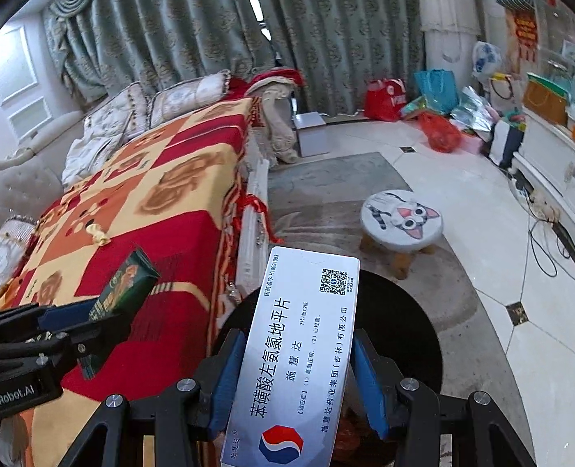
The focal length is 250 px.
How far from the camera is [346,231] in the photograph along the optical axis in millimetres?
945

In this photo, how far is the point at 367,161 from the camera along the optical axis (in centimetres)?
131.4

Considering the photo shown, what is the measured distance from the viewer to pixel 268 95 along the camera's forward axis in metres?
1.141

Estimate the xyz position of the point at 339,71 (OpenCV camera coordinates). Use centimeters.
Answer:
(39.5, -131.9, 171.1)

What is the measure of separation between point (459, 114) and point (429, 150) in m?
0.443

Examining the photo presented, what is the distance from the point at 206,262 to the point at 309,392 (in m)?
0.245

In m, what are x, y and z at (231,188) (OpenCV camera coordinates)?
(-0.107, -0.088, 0.479)

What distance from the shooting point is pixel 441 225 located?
0.663 metres

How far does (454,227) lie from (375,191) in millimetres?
388

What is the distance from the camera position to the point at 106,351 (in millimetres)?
111

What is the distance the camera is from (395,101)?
1675mm

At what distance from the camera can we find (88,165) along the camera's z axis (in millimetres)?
1285

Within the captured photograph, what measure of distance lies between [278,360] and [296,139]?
4.735 ft

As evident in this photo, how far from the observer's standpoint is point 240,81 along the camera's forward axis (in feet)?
5.000

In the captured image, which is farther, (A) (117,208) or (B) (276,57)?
(B) (276,57)

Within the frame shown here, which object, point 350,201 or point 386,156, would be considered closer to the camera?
point 350,201

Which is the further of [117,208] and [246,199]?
[246,199]

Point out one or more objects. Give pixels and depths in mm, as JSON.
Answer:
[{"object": "packet", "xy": [125, 286], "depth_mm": 136}, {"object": "long white medicine box", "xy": [294, 362], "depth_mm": 96}]
